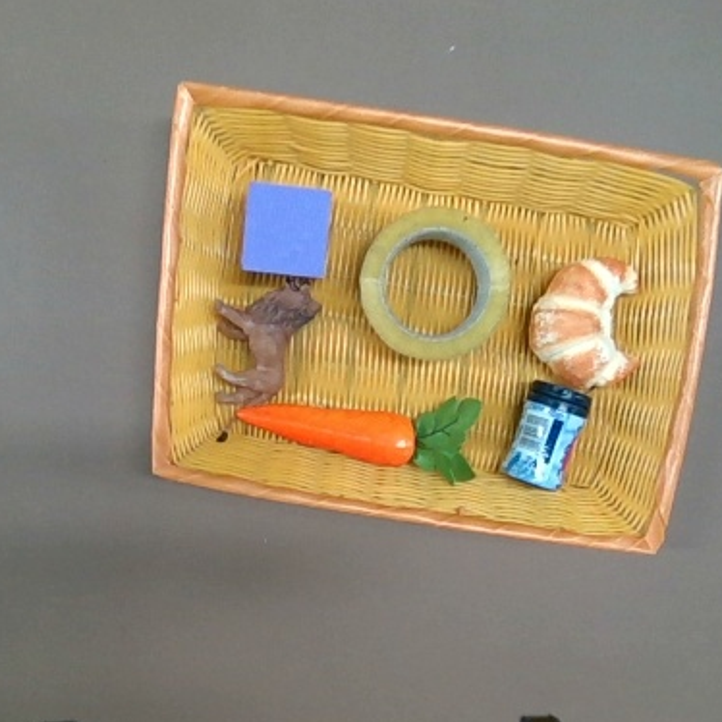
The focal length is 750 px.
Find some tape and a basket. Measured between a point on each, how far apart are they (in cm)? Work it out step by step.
Tape: pixel (444, 224), depth ~ 54.5 cm
Basket: pixel (564, 199), depth ~ 57.0 cm
Difference in the image plane ~ 9.9 cm
Depth difference = 57.0 - 54.5 = 2.5 cm
Straight-line distance = sqrt(difference in the image plane**2 + depth difference**2) = sqrt(9.9**2 + 2.5**2) = 10.2 cm
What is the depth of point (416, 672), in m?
0.644
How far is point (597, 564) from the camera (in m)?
0.628
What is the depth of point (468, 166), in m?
0.550
